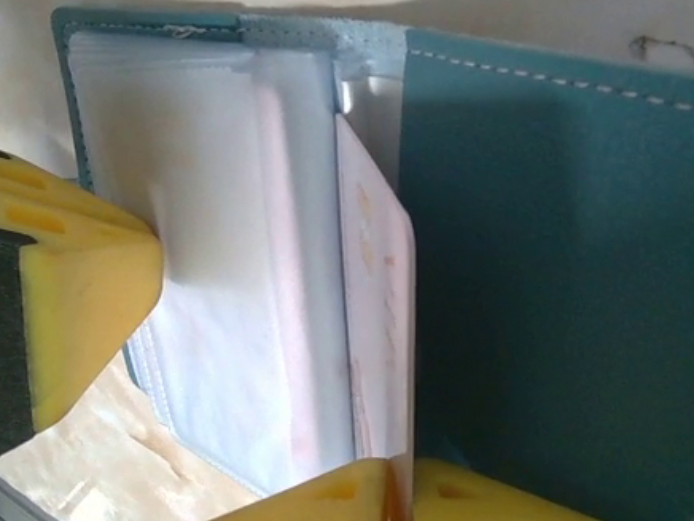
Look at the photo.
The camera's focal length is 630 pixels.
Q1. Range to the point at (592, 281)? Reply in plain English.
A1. Maybe 7.4 centimetres.

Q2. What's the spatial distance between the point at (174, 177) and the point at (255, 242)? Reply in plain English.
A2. Around 2.4 centimetres.

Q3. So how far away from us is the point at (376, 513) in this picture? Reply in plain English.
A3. Depth: 7.3 centimetres.

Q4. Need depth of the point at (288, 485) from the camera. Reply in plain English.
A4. It's about 13.8 centimetres away.

